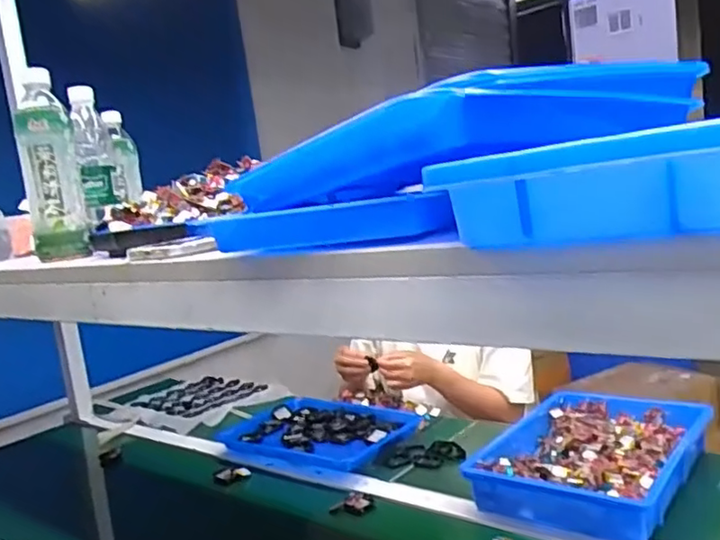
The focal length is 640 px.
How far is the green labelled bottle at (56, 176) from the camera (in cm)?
75.8
